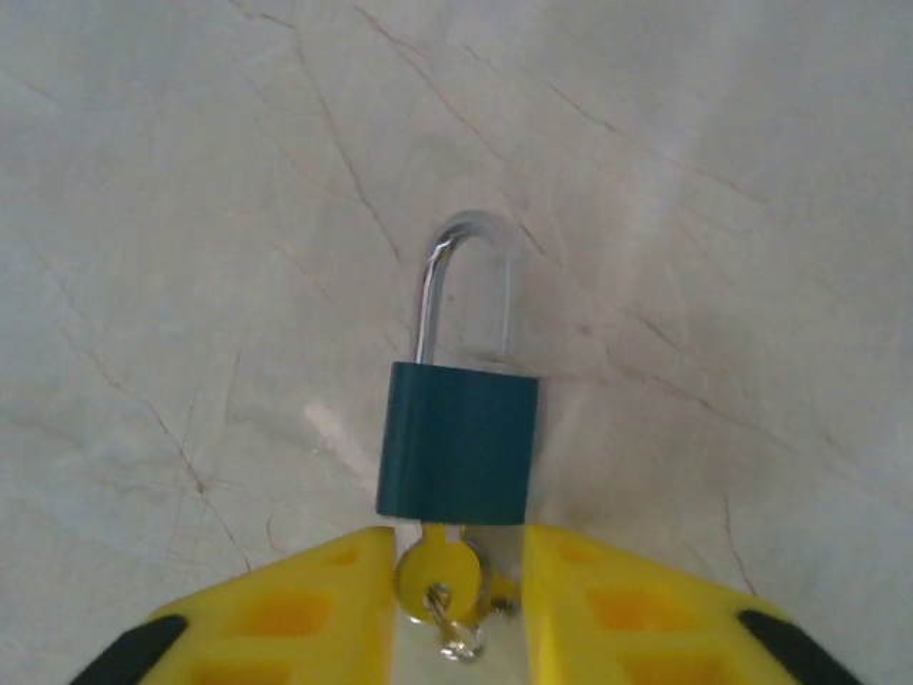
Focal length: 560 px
(1) I'd like the distance from the camera to the padlock located at (461, 424).
Solution: about 8.9 cm
(2) What planar nudge makes the fingers point straight at the padlock located at (461, 424)?
Solution: right: 0.0 cm, up: 2.2 cm
